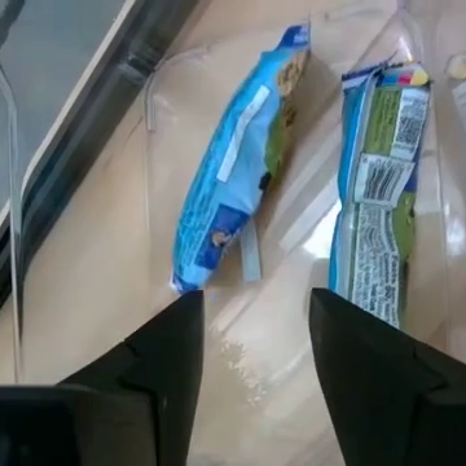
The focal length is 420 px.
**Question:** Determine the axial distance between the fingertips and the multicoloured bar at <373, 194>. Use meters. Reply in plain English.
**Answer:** The fingertips would draw even with the multicoloured bar at <373, 194> after a forward move of 0.057 meters.

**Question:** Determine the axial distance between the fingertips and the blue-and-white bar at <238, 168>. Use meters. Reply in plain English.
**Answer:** The fingertips would draw even with the blue-and-white bar at <238, 168> after a forward move of 0.092 meters.

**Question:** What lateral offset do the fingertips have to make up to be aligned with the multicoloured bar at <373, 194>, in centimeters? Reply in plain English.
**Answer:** I need to move sideways to line up with the multicoloured bar at <373, 194>, and the move is 4.6 centimeters to the right.

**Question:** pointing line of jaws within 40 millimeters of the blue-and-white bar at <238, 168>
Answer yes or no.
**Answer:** yes

